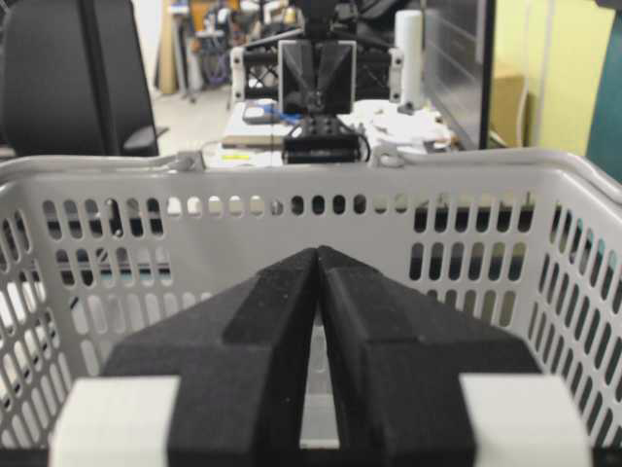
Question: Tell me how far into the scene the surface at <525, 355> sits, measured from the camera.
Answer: 8.3 centimetres, roughly.

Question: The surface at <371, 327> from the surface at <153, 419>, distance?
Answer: It comes to 3.4 centimetres.

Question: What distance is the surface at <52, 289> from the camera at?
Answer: Looks like 48.7 centimetres.

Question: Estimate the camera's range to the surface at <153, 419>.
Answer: 7.7 centimetres from the camera.

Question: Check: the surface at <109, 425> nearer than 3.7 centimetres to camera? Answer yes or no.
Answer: no

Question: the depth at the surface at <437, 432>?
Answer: The camera is 7.6 centimetres from the surface at <437, 432>.

